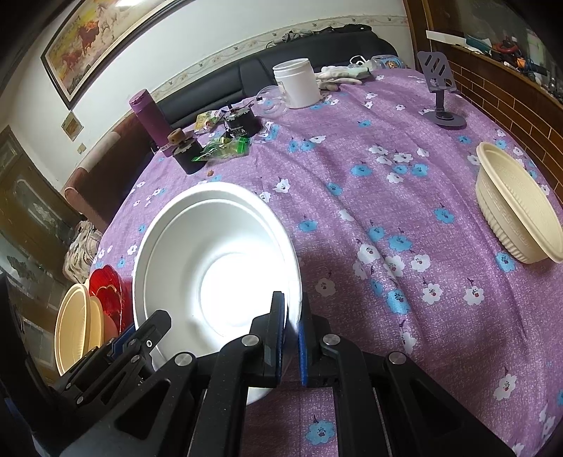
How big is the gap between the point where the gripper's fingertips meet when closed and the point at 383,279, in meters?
0.070

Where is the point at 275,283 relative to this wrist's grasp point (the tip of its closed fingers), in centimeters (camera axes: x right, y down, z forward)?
(-1.0, -0.7, 2.7)

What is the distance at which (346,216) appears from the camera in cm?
19.1

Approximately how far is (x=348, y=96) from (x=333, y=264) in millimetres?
384

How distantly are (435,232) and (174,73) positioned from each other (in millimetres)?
1932

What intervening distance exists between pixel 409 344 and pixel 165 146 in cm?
66.1

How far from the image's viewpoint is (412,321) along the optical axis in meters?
0.120

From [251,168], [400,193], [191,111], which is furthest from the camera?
[191,111]

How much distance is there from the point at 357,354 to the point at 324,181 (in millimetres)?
220

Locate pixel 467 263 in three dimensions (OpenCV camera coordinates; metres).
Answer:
(0.165, 0.020, 0.146)

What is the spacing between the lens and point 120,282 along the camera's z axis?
207 mm

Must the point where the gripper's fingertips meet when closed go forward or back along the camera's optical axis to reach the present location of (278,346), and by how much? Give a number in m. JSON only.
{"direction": "back", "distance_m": 0.051}

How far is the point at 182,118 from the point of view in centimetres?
126.0

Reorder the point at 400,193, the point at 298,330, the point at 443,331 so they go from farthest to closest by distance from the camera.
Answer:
1. the point at 400,193
2. the point at 443,331
3. the point at 298,330

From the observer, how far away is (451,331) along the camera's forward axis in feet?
0.408

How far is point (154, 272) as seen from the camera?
0.162 meters

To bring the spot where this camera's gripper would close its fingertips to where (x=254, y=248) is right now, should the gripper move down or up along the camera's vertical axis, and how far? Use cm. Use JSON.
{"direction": "up", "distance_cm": 3.2}

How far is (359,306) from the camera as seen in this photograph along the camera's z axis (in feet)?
0.548

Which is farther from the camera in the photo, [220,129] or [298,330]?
[220,129]

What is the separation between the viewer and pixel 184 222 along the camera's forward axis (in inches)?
6.40

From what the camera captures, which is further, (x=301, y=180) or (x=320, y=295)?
(x=301, y=180)

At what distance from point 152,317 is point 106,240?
0.385m

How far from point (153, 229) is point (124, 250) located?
0.265 m

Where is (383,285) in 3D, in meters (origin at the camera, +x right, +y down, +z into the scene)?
(0.069, 0.031, 0.142)

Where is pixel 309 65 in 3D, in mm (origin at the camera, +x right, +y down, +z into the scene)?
(47, -370, 339)

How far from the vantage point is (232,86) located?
3.686 feet

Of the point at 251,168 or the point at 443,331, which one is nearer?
the point at 443,331
